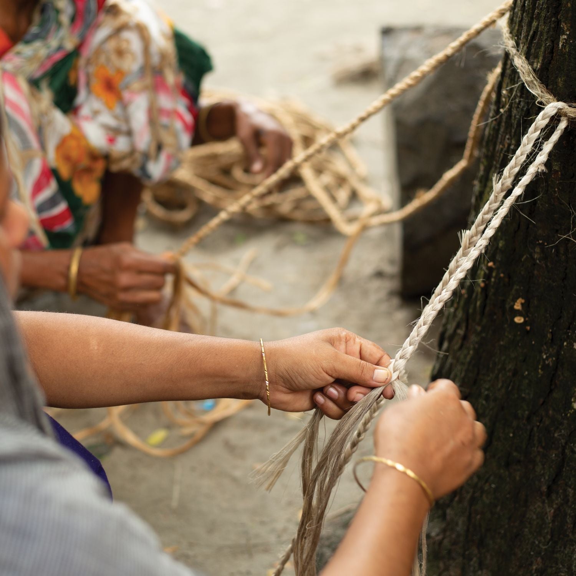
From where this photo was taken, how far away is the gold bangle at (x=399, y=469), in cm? That's 87.8 cm.
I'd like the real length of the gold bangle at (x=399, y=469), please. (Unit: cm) About 7.1 cm, I think.
